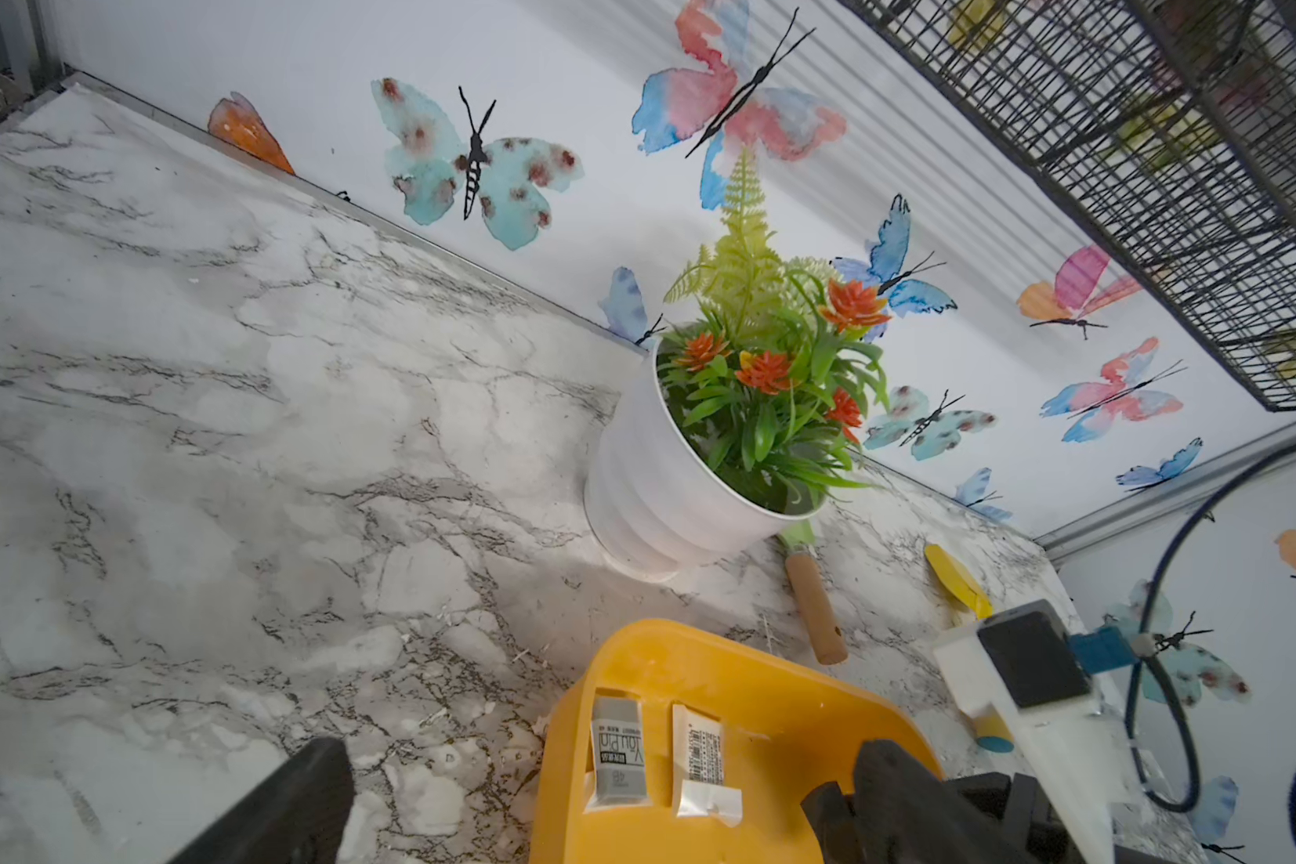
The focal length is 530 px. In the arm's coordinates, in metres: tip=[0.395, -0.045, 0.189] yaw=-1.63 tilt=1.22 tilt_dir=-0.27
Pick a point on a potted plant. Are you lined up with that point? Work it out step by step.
Potted plant: at (724, 453)
Spot straight below the gripper: (380, 857)
Gap right in the picture ≈ 0.110 m
Gap up in the picture ≈ 0.159 m
Picture right, in the arm's axes = (cos(yaw), sin(yaw)) = (cos(-1.63), sin(-1.63)) = (-0.059, -0.998)
Picture up, in the arm's axes = (-sin(yaw), cos(yaw)) = (0.998, -0.059)
Move = gap right × picture right + gap up × picture up = 0.110 × (-0.059, -0.998) + 0.159 × (0.998, -0.059) = (0.152, -0.119) m
Goal = tip + move = (0.395, -0.045) + (0.152, -0.119) = (0.547, -0.164) m
Length of the move = √(0.152² + (-0.119)²) = 0.193 m
Lined up (within 0.02 m)? 0.193 ≥ 0.02, so no
